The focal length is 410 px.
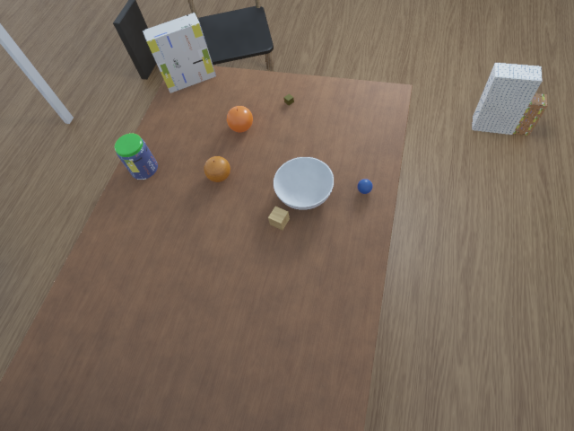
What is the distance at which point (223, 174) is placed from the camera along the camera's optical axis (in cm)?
121.3

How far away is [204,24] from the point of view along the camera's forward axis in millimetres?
2434

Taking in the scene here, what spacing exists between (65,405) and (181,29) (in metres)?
1.105

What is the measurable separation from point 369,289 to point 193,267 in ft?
1.552

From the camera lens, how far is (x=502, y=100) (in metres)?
2.189

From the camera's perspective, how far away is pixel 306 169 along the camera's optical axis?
1217 millimetres

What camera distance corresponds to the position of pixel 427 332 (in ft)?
6.180

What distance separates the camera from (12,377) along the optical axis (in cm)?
102.3

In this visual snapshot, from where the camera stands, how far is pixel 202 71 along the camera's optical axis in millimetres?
1454

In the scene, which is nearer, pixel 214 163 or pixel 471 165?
pixel 214 163

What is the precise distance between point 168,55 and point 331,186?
70.9 cm

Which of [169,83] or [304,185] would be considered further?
[169,83]

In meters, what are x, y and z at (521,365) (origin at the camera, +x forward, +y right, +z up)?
(1.778, 1.013, -0.645)

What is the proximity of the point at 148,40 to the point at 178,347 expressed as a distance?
3.048ft

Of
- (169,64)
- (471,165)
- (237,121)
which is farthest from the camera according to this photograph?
(471,165)

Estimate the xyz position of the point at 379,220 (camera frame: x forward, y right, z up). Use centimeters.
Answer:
(113.9, 25.7, -1.4)

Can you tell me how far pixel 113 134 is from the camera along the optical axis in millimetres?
2700
